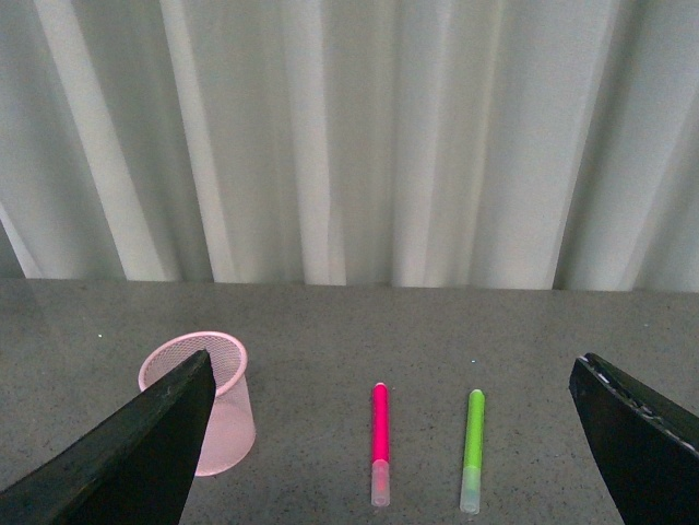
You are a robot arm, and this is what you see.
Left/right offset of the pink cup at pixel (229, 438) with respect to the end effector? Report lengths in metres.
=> 0.112 m to the left
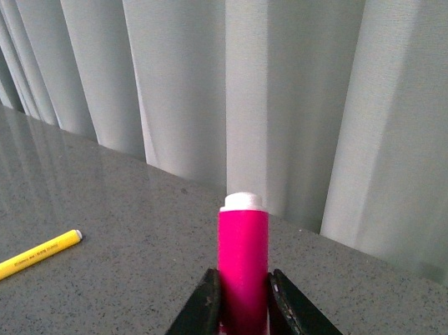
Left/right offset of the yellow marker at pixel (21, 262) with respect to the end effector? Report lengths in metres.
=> 0.209 m to the left
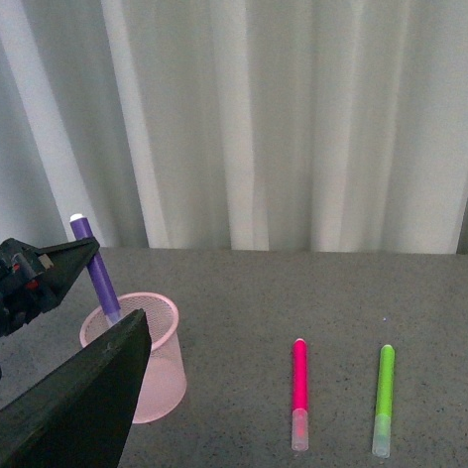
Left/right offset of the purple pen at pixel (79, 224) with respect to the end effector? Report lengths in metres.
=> 0.175 m to the left
